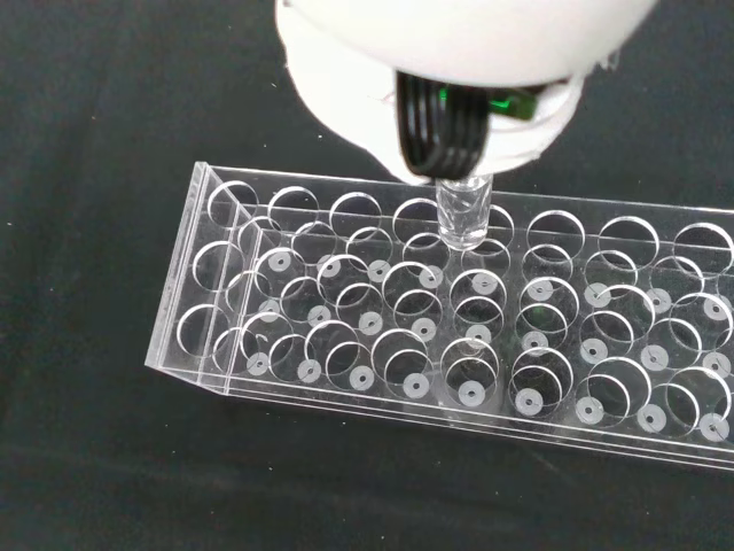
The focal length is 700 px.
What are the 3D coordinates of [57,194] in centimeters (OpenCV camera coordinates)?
(-15.5, -4.1, 35.1)

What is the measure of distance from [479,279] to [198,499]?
153 mm

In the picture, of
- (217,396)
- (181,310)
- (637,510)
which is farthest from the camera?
(217,396)

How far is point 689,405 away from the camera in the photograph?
0.933 ft

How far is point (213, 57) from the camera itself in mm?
362

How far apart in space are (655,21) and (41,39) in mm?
315

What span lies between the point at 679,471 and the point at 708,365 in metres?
0.044

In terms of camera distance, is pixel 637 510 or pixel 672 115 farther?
pixel 672 115

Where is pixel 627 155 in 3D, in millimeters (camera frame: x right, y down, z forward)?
(116, -55, 319)

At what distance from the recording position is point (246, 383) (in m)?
0.309

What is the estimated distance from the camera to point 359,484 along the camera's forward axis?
0.961ft

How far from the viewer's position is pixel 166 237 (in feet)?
1.106

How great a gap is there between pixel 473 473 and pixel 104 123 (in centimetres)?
24.8

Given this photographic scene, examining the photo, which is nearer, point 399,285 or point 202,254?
point 202,254

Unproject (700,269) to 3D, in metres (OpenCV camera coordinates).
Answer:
(0.136, -0.003, 0.292)

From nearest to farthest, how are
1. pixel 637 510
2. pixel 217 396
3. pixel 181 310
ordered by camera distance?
pixel 181 310
pixel 637 510
pixel 217 396

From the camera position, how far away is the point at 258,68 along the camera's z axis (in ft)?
1.171

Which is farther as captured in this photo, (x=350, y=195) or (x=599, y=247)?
(x=599, y=247)

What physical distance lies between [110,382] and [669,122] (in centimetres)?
28.0

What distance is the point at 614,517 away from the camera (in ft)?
0.911

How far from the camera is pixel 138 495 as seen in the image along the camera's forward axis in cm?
30.3

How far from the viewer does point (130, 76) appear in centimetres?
36.6

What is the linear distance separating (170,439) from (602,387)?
0.186m
